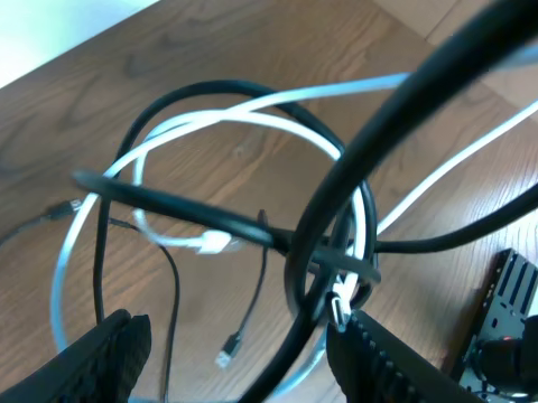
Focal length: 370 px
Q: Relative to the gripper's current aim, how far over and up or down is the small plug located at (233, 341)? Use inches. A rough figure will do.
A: 0 inches to the left, then 11 inches down
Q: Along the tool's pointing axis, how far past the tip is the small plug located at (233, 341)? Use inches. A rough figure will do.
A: approximately 10 inches
